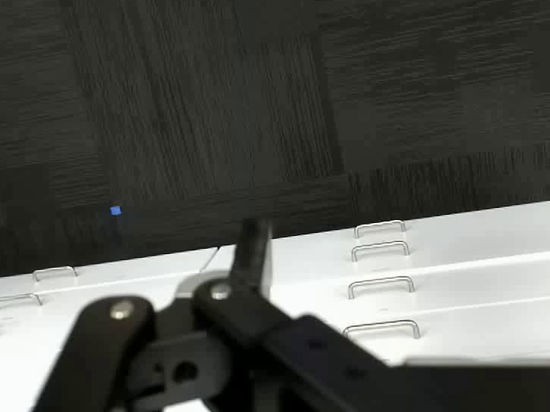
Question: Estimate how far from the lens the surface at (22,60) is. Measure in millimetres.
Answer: Looks like 1415 mm.

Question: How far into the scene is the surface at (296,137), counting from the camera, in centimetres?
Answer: Close to 134.2 cm.

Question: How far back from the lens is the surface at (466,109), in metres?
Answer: It's about 1.251 m away.

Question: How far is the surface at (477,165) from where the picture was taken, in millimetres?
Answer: Its depth is about 1288 mm.

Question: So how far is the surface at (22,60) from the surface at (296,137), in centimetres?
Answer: It's about 70.6 cm.

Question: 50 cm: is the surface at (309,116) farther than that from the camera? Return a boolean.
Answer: True

